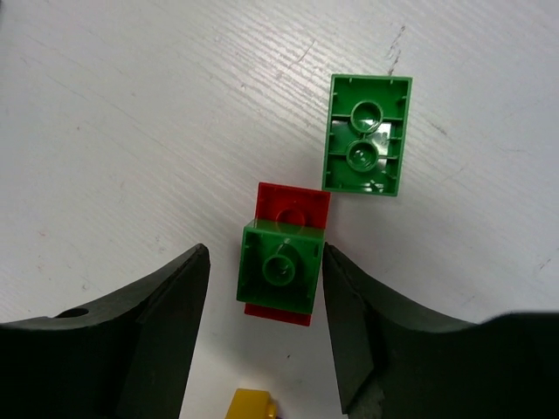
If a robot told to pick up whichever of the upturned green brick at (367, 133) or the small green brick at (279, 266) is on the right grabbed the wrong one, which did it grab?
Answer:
the small green brick
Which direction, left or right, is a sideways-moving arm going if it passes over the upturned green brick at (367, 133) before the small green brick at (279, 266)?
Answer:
left
